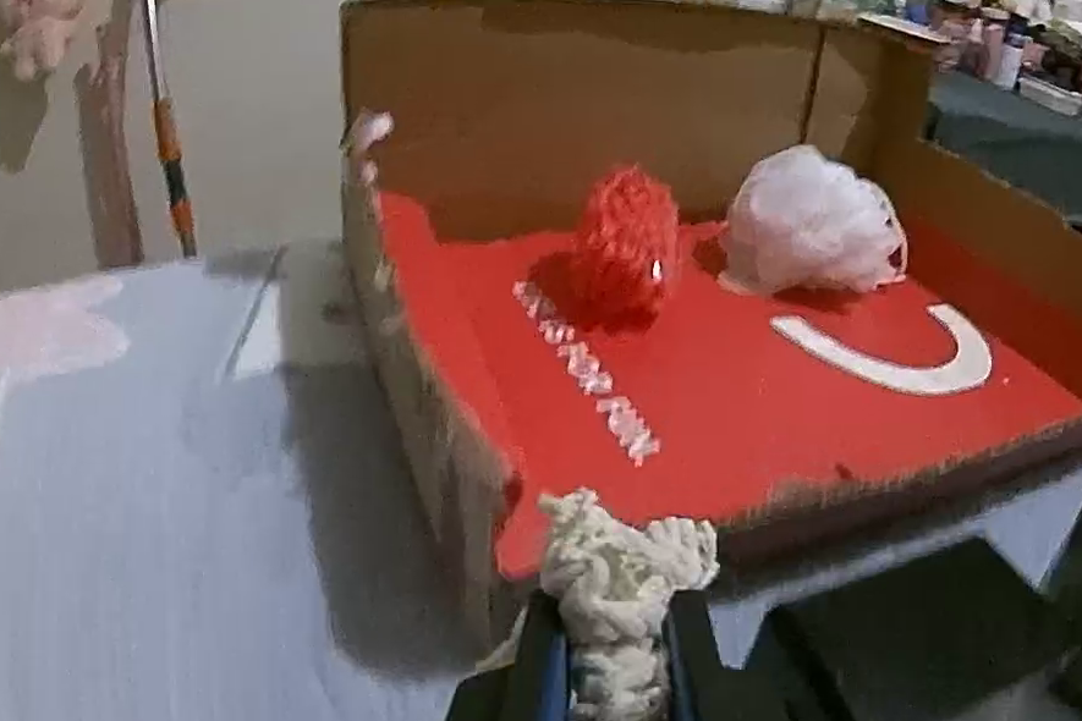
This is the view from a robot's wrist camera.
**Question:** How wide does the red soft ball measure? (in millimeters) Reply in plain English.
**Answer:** Around 49 millimeters, I'd say.

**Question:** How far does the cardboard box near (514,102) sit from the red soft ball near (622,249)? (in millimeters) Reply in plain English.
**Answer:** Around 114 millimeters.

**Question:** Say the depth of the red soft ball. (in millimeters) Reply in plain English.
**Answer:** Roughly 319 millimeters from the viewpoint.

